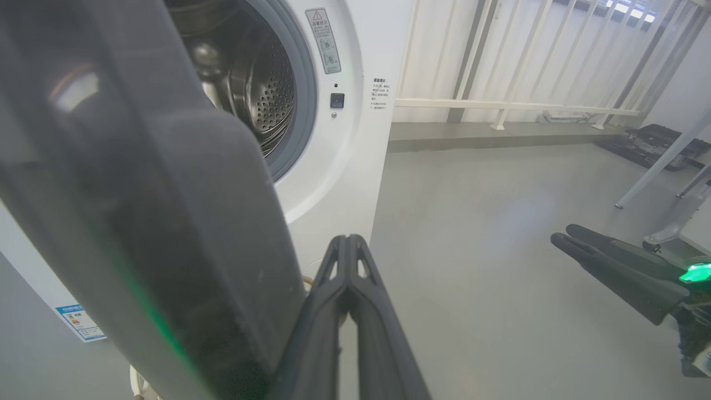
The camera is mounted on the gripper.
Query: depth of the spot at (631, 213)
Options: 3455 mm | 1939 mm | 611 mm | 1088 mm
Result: 1088 mm
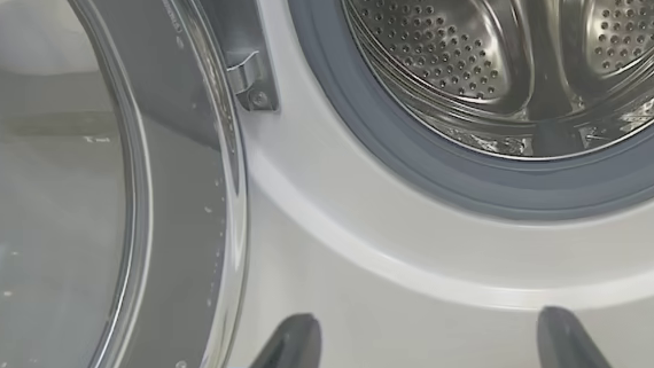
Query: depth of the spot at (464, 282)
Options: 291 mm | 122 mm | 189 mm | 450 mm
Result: 450 mm
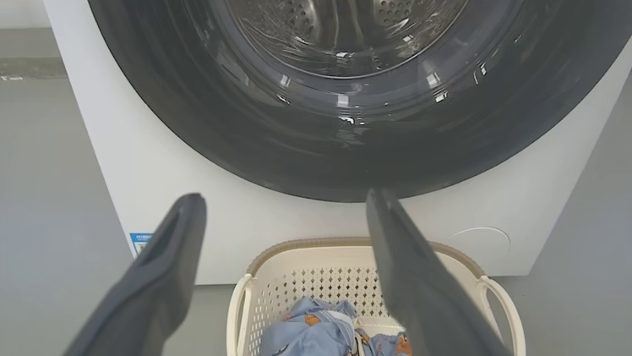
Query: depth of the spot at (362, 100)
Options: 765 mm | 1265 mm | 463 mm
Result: 463 mm
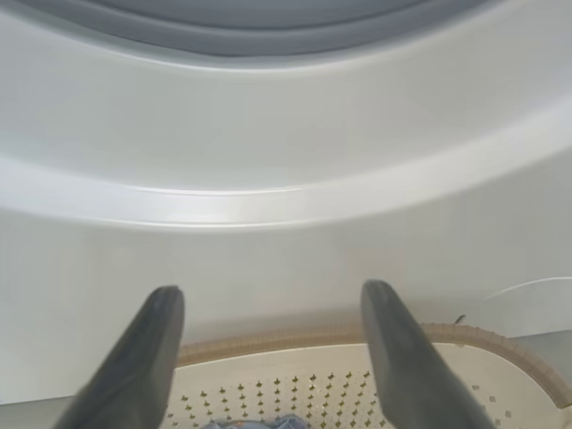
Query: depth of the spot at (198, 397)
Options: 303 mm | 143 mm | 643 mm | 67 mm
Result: 303 mm
